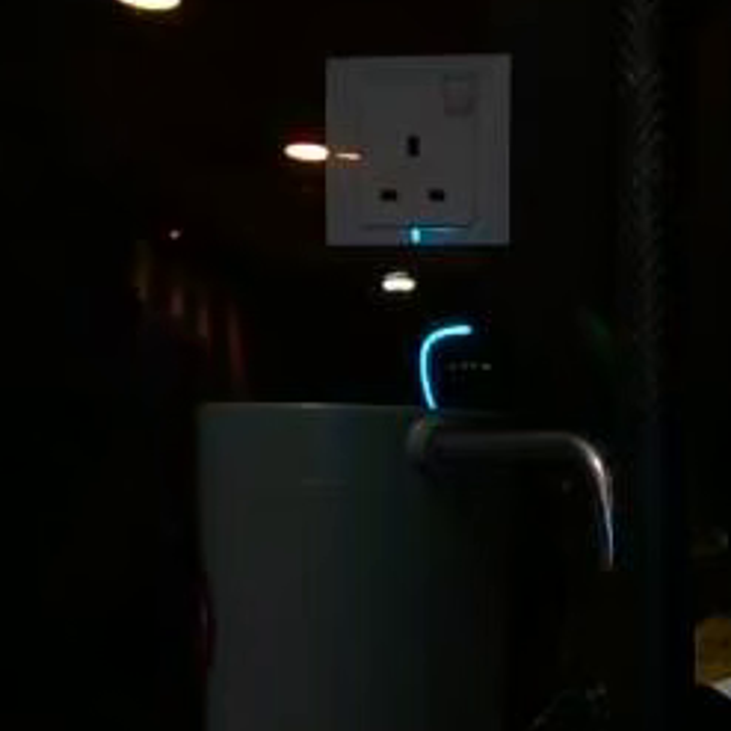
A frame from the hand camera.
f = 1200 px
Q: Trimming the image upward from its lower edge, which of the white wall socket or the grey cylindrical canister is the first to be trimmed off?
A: the grey cylindrical canister
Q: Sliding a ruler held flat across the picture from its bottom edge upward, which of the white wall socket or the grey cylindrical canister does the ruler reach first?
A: the grey cylindrical canister
